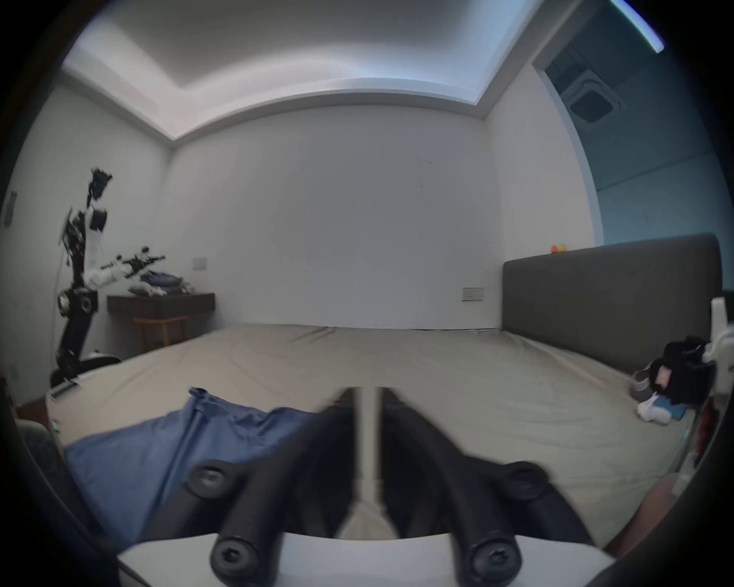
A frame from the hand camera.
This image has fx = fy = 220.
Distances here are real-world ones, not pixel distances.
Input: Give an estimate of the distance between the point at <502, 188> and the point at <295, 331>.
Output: ~1.8m.
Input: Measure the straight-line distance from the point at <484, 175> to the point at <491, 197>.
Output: ~0.2m.
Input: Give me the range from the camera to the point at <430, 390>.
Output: ~0.6m.
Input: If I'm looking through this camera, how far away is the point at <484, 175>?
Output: ~1.4m.
